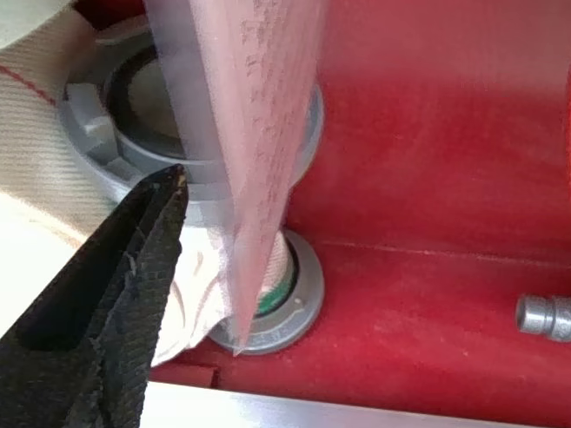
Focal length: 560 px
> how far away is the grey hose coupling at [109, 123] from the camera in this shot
I'd say 22.4 cm.
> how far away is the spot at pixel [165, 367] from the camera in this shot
I'd say 45.2 cm.
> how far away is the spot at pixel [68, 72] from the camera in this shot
I'd say 25.2 cm.
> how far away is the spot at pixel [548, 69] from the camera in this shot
I'd say 28.2 cm.
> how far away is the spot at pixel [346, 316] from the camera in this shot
I'd say 48.1 cm.
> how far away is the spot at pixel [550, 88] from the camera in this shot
I'd say 29.4 cm.
